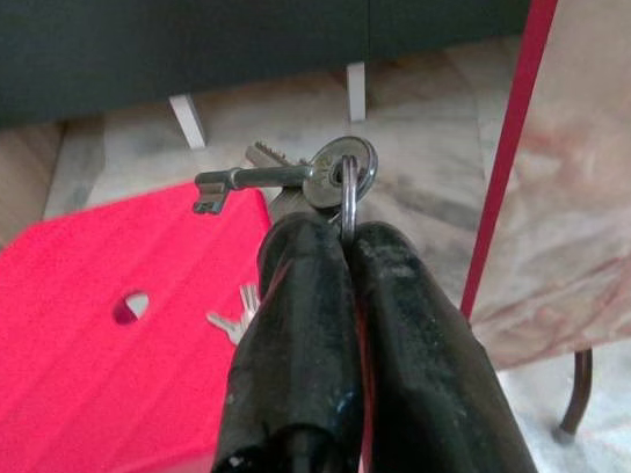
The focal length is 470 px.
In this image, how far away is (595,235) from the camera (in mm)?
356

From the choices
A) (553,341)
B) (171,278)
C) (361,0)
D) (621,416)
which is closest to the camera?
(171,278)

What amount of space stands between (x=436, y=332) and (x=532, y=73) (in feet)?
0.700

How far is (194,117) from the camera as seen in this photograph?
113.3 cm

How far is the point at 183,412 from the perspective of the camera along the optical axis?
0.346 metres

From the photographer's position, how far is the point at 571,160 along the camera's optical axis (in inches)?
11.04

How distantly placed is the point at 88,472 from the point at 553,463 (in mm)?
666

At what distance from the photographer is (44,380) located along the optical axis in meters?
0.374

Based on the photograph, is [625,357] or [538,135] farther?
[625,357]

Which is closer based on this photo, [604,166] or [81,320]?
[604,166]

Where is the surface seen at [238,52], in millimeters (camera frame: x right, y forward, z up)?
(-150, 910, 356)

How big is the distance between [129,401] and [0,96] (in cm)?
81.6

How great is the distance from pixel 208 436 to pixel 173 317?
10.6 centimetres

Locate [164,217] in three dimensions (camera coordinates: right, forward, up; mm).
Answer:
(-150, 466, 19)

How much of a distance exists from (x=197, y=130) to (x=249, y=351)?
3.836 ft

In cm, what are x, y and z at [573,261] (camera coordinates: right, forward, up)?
(21.2, 38.0, -2.1)

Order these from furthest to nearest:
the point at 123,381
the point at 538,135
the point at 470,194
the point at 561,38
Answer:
the point at 470,194 > the point at 123,381 > the point at 538,135 > the point at 561,38

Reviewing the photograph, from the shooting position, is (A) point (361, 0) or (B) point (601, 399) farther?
(A) point (361, 0)

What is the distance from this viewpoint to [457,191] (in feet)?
3.402

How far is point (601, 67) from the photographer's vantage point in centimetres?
22.9

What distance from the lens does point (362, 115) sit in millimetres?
1196

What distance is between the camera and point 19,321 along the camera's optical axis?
410 millimetres

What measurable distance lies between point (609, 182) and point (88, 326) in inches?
16.27
